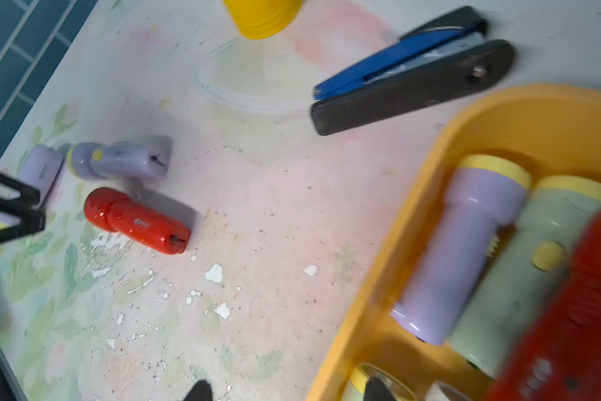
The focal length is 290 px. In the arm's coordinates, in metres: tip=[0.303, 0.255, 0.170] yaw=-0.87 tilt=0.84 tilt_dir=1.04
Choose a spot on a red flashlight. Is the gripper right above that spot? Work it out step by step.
Red flashlight: pixel (114, 212)
Spot straight below the gripper: (332, 361)
Gap right in the picture ≈ -0.234 m
Gap up in the picture ≈ 0.126 m
Picture right, in the arm's axes = (cos(yaw), sin(yaw)) = (cos(-0.87), sin(-0.87)) = (0.645, -0.764)
Picture up, in the arm's axes = (-sin(yaw), cos(yaw)) = (0.764, 0.645)
Move = gap right × picture right + gap up × picture up = -0.234 × (0.645, -0.764) + 0.126 × (0.764, 0.645) = (-0.055, 0.260) m
New position = tip + move = (0.303, 0.255) + (-0.055, 0.260) = (0.248, 0.515) m
Length of the move = √((-0.055)² + 0.260²) = 0.266 m
Lined up (within 0.02 m)? 0.266 ≥ 0.02, so no
